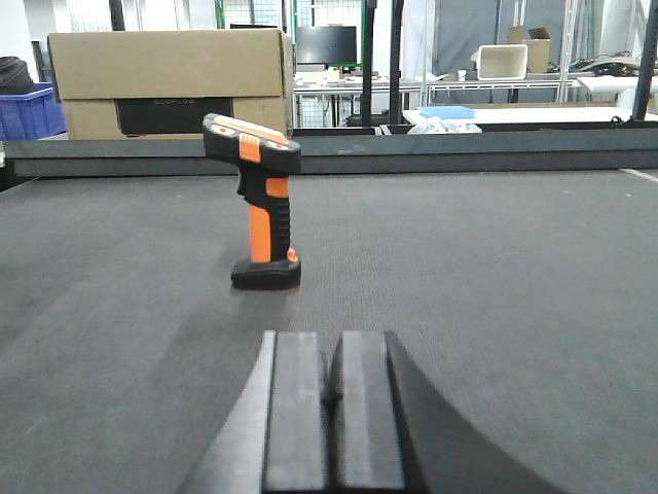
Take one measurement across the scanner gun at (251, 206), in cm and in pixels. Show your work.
True size ≈ 16.7 cm
Endpoints: (251, 124), (251, 288)
Size in pixels = 288 - 124 = 164 px
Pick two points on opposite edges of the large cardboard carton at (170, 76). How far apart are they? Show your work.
True size ≈ 20.1 cm
Endpoints: (170, 31), (172, 138)
Size in pixels = √((172 - 170)² + (138 - 31)²) = 107 px
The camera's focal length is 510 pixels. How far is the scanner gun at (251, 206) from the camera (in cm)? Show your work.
Depth = focal length · true size / size in pixels = 510 · 16.7 / 164 = 51.9 cm
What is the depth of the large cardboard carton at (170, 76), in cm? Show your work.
Depth = focal length · true size / size in pixels = 510 · 20.1 / 107 = 95.8 cm
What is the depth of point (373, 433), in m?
0.085
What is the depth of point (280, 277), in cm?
52.4
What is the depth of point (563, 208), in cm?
78.8
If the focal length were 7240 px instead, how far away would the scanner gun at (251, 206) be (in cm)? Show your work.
Depth = focal length · true size / size in pixels = 7240 · 16.7 / 164 = 737.2 cm
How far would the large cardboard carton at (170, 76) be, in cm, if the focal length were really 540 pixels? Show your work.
Depth = focal length · true size / size in pixels = 540 · 20.1 / 107 = 101.4 cm
